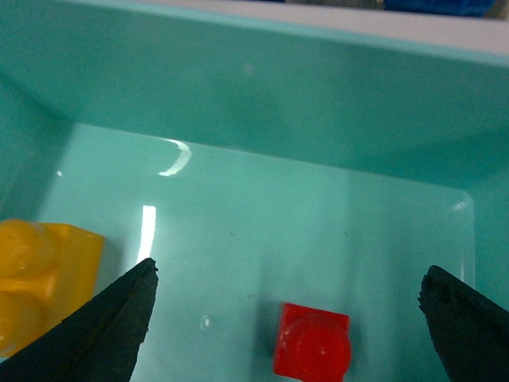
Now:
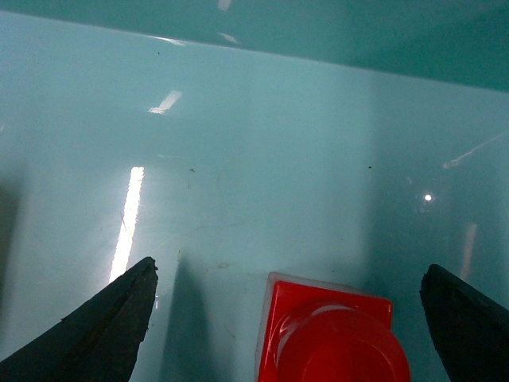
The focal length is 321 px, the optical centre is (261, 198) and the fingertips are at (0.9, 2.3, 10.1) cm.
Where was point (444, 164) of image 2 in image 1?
[397, 232]
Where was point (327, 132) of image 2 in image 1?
[318, 210]
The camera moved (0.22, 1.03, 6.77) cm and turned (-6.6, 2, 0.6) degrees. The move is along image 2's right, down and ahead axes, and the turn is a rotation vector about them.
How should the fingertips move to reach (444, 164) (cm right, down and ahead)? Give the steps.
Match in image 1: (397, 232)
Lens distortion: small
Corrected for the turn = (397, 232) rotated by (6.6, -2, -0.6) degrees = (383, 193)
Disparity in x = 383 - 444 = -61 px
Pixels from centre = 383 - 261 = 122 px
Depth = (focal length * move right - pixels from centre * move ahead) / disparity = (321 * 0.22 - 122 * 6.77) / (-61) = (70.62 - 825.94) / (-61) = -755.32 / (-61) = 12.4 cm
Right of the camera = (x - centre x) * depth / focal length = (444 - 261) * 12.4 / 321 = 7.1 cm
Down from the camera = (y - centre y) * depth / focal length = (164 - 198) * 12.4 / 321 = -1.3 cm
From the fingertips = (right, down, depth) - fingertips = (7.1, -1.3, 12.4) - (0.9, 2.3, 10.1) = (6.2, -3.6, 2.3) cm
Between the fingers? no
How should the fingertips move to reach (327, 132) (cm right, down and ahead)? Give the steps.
Match in image 1: (318, 210)
Lens distortion: small
Corrected for the turn = (318, 210) rotated by (6.6, -2, -0.6) degrees = (307, 172)
Disparity in y = 172 - 132 = 40 px
Pixels from centre = 172 - 198 = -26 px
Depth = (focal length * move down - pixels from centre * move ahead) / disparity = (321 * 1.03 - (-26) * 6.77) / 40 = (330.63 - (-176.02)) / 40 = 506.65 / 40 = 12.7 cm
Right of the camera = (x - centre x) * depth / focal length = (327 - 261) * 12.7 / 321 = 2.6 cm
Down from the camera = (y - centre y) * depth / focal length = (132 - 198) * 12.7 / 321 = -2.6 cm
From the fingertips = (right, down, depth) - fingertips = (2.6, -2.6, 12.7) - (0.9, 2.3, 10.1) = (1.7, -4.9, 2.6) cm
Between the fingers? no
